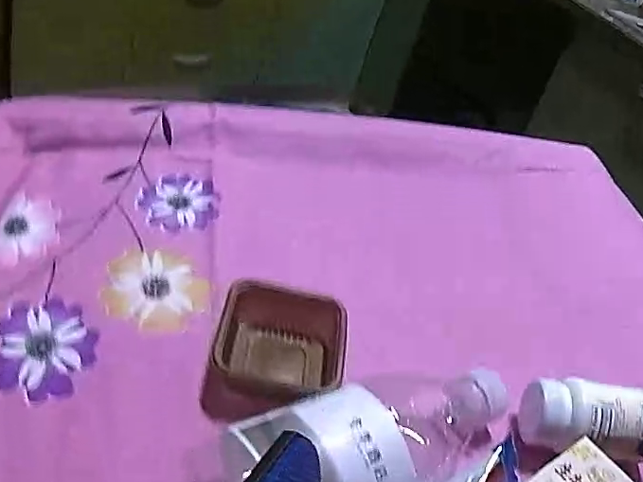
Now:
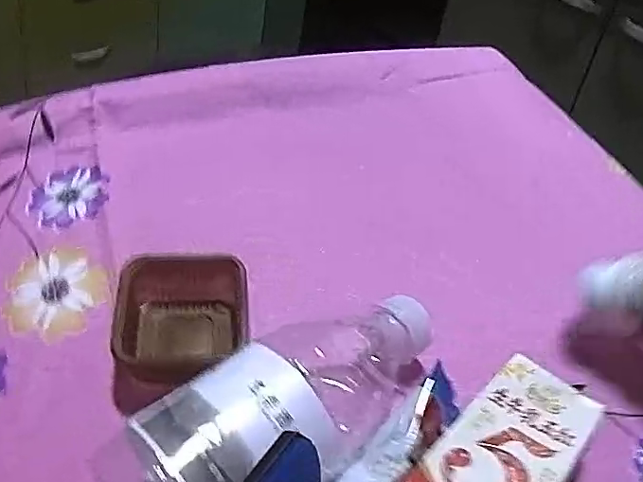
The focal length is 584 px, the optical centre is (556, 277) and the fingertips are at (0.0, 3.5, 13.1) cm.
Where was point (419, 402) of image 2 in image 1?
[488, 464]
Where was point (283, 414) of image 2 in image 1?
[373, 449]
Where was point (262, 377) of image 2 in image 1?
[361, 415]
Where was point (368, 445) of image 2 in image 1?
out of view
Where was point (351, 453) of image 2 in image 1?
out of view
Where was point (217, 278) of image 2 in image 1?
[319, 317]
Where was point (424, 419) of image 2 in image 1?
[489, 479]
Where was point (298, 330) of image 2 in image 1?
[390, 380]
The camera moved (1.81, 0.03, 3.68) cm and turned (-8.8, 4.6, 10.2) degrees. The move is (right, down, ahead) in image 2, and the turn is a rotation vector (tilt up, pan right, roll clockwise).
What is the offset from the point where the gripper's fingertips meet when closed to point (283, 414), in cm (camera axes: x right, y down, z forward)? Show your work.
Same point in image 1: (373, 449)
Lens distortion: too large to triangulate
Depth by eye ~ 19.6 cm
Right of the camera ~ -10.2 cm
Down from the camera ~ 5.1 cm
Offset = (right, down, depth) - fingertips = (-10.2, 5.1, 19.6) - (0.0, 3.5, 13.1) = (-10.2, 1.6, 6.5) cm
Between the fingers? no
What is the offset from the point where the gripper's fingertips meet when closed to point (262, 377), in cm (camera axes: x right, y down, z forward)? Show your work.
Same point in image 1: (361, 415)
Lens distortion: too large to triangulate
Depth by eye ~ 20.0 cm
Right of the camera ~ -11.2 cm
Down from the camera ~ 3.8 cm
Offset = (right, down, depth) - fingertips = (-11.2, 3.8, 20.0) - (0.0, 3.5, 13.1) = (-11.2, 0.3, 6.9) cm
Between the fingers? no
